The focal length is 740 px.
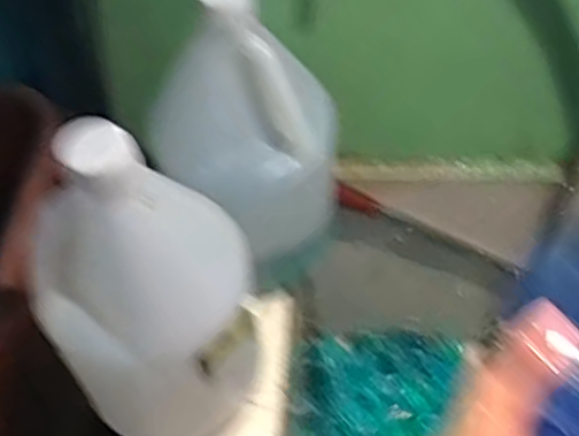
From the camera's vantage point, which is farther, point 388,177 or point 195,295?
point 388,177

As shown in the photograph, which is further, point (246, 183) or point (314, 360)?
point (314, 360)

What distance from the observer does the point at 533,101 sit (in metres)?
0.724

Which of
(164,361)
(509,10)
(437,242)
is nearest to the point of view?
(164,361)

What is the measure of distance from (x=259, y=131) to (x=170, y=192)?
104 millimetres

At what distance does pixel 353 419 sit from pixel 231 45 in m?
0.616

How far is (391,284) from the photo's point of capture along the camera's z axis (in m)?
0.995

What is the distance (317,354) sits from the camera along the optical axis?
1038 mm

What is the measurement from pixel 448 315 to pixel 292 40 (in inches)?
19.12

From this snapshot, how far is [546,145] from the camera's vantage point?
766 mm

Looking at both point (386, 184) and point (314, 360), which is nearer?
point (386, 184)

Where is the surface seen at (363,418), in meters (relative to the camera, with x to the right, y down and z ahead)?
(0.099, 0.268, 0.983)

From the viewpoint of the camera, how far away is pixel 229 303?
506 millimetres

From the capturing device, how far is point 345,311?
41.19 inches

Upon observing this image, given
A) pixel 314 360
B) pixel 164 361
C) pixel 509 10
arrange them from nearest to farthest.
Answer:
pixel 164 361 < pixel 509 10 < pixel 314 360

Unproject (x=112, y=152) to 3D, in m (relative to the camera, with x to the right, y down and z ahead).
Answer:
(-0.103, -0.038, 0.425)

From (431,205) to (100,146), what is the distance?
48.3 centimetres

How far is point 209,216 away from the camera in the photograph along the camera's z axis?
509mm

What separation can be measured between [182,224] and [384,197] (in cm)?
36.8

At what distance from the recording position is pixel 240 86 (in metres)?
0.545

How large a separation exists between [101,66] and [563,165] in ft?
1.567

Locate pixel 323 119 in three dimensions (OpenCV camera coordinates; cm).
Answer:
(2.7, -8.0, 59.8)

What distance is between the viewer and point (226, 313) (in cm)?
50.5
